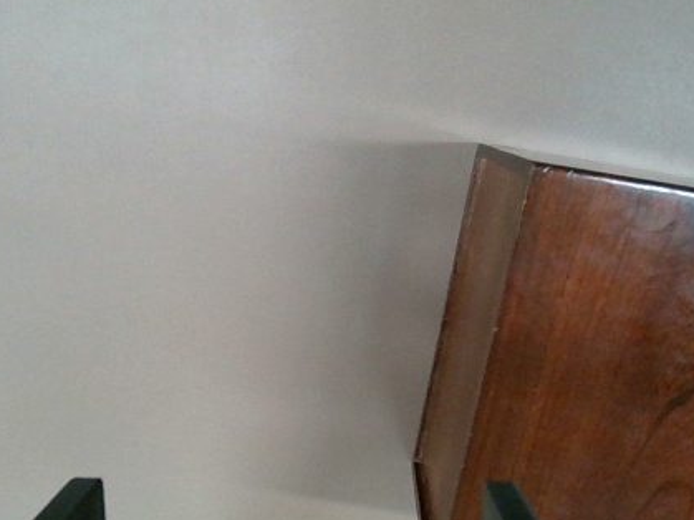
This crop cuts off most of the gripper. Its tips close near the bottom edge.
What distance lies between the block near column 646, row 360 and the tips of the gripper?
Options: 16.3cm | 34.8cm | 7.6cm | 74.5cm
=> 34.8cm
